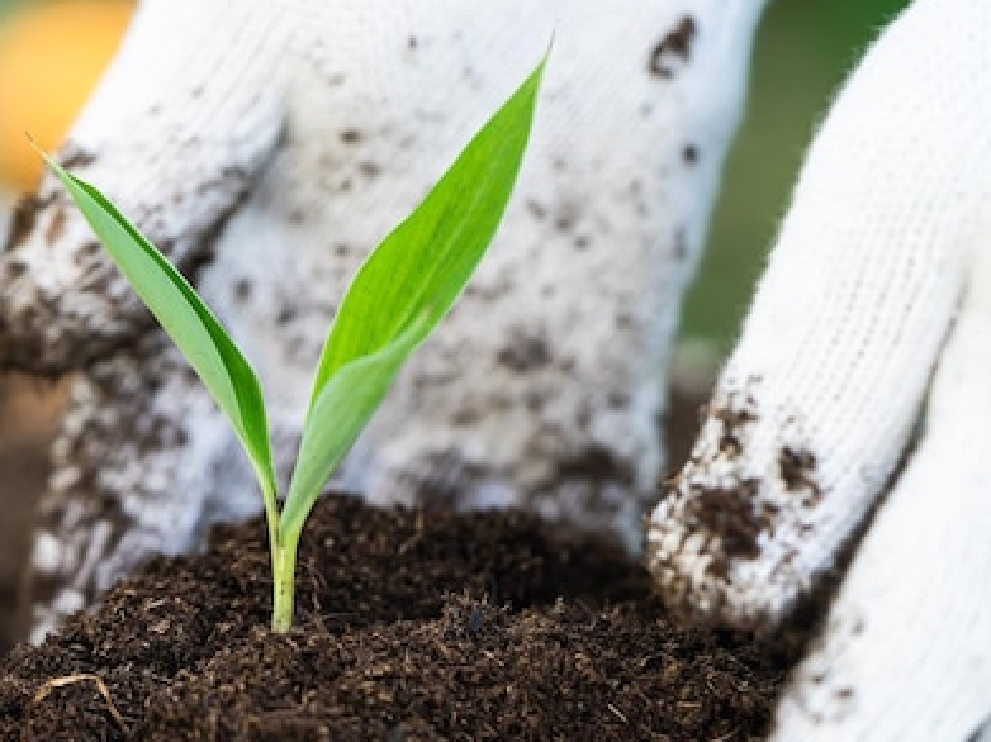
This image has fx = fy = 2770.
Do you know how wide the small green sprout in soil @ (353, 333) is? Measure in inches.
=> About 2.9 in.
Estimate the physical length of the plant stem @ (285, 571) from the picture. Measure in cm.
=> About 2.0 cm.
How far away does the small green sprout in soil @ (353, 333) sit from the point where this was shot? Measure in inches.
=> About 17.8 in.
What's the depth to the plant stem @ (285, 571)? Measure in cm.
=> About 45.8 cm.
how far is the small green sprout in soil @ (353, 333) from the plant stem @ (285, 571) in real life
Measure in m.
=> About 0.041 m.
